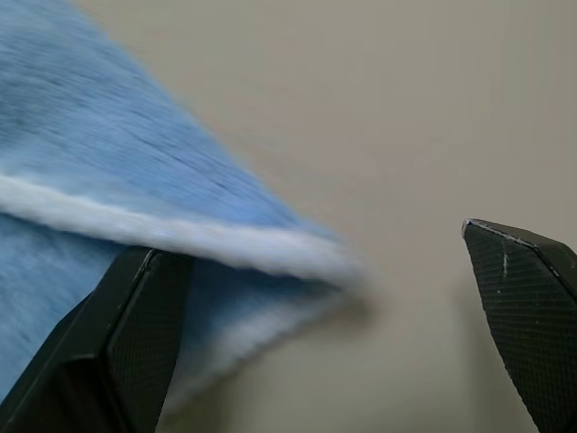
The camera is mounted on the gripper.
- Tell me how far into the scene the point at (x=363, y=316) sits, measured from the camera. Round it.
- approximately 0.11 meters
- Tell me how far into the scene the point at (x=228, y=431) sits, measured from the camera. Round it.
- approximately 0.09 meters
- Tell me how far into the scene the point at (x=317, y=352) sits, measured from the camera. Round it.
- approximately 0.10 meters
